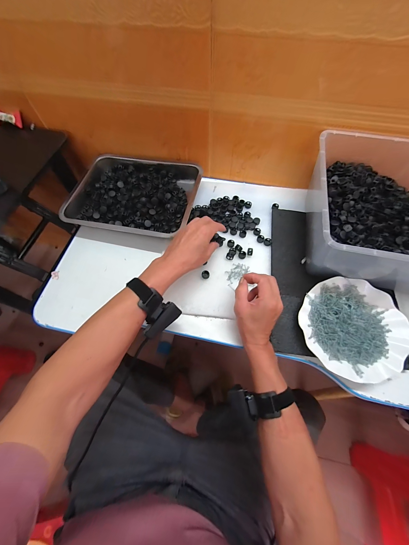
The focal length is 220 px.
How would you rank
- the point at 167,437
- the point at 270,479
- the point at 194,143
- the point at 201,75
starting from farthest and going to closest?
the point at 194,143
the point at 167,437
the point at 201,75
the point at 270,479

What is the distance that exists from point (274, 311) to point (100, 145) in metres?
0.63

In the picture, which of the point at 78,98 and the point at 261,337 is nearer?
the point at 261,337

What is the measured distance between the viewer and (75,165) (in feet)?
2.04

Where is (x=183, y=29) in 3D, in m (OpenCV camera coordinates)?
(-0.035, -0.414, 0.380)

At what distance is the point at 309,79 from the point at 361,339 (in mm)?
478

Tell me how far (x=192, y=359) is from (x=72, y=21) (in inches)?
42.05

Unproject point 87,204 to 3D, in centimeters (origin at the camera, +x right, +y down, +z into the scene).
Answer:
(-30.5, -17.6, 57.7)

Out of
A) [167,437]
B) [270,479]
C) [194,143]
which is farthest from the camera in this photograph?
[194,143]

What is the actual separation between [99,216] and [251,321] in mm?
447

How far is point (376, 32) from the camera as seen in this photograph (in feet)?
1.10

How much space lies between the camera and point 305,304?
1.367ft

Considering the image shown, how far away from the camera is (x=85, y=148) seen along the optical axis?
611 mm

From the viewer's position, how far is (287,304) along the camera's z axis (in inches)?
17.33

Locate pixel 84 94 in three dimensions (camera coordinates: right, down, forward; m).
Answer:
(-0.278, -0.414, 0.516)

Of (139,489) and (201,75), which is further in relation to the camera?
(201,75)

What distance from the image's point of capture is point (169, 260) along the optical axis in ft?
1.24

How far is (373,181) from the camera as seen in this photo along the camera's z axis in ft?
1.54

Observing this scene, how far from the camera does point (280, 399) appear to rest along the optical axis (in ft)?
1.13

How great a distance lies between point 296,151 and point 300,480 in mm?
627

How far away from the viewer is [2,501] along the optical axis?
0.561ft

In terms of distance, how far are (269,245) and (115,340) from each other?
0.38m

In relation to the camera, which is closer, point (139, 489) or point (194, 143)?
point (139, 489)
